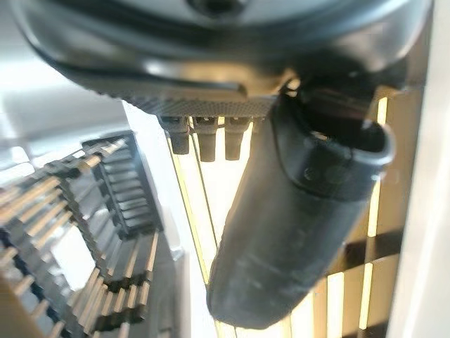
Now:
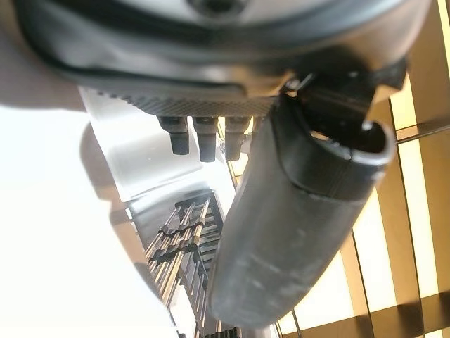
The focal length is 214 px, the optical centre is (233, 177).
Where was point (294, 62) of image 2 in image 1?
on the gripper
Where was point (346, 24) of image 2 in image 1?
on the gripper
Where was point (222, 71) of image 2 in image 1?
moved
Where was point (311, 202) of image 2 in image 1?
on the gripper
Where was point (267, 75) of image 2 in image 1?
on the gripper
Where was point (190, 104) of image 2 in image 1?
on the gripper
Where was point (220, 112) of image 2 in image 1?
on the gripper
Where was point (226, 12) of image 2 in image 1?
on the gripper
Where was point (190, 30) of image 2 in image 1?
on the gripper
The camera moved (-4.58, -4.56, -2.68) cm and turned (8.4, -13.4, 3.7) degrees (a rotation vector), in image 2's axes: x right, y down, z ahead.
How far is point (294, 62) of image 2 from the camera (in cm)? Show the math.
In image 1: it moves with the camera, so can't triangulate
Estimated depth: about 4.9 cm
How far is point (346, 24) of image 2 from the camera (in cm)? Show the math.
In image 1: it moves with the camera, so can't triangulate
Estimated depth: about 4.1 cm
